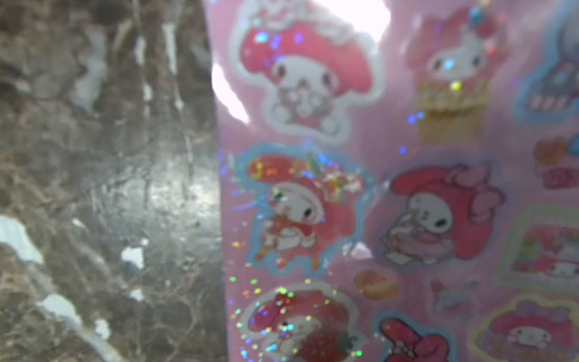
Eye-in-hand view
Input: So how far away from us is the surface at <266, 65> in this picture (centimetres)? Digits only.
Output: 6.8
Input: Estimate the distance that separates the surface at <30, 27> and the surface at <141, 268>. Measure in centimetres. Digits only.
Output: 5.0
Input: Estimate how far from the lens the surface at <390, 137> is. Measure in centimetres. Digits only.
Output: 6.7
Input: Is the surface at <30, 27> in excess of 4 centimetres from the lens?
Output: yes
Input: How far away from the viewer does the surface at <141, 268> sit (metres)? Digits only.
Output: 0.091
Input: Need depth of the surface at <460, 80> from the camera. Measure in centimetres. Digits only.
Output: 6.1
